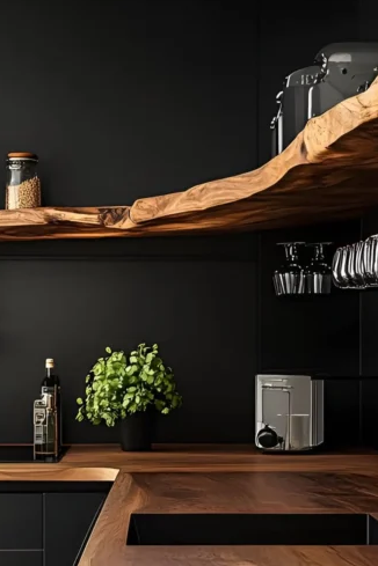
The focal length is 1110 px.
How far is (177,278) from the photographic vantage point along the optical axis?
3.70 m

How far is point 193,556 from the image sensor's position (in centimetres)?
178

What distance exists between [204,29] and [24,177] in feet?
2.56

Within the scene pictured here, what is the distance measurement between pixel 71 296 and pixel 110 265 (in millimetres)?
167

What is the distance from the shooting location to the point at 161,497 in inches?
95.9

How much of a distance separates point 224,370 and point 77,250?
2.07 ft

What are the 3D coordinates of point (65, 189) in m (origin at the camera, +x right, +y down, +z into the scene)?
(-0.41, -0.31, 3.71)

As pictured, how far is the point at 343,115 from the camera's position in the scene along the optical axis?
1.91m

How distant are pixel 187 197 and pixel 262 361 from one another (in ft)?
2.76

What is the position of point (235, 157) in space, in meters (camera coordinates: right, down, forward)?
(0.16, -0.41, 3.71)

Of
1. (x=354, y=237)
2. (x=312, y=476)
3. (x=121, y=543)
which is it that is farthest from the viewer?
(x=354, y=237)

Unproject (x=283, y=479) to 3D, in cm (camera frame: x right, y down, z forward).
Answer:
(24, 50, 278)

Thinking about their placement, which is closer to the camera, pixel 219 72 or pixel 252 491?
pixel 252 491

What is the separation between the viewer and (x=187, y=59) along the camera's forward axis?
3742 millimetres

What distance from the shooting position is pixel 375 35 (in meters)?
3.46

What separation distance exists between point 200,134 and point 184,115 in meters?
0.08

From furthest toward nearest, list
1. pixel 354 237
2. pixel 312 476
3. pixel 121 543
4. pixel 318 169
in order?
pixel 354 237 > pixel 312 476 > pixel 318 169 > pixel 121 543

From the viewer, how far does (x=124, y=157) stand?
3719 millimetres

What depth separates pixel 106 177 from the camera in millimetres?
3713

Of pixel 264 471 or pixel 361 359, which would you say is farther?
pixel 361 359

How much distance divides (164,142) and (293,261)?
2.04 ft

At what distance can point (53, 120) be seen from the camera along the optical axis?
3.72 metres

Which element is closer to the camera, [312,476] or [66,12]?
[312,476]
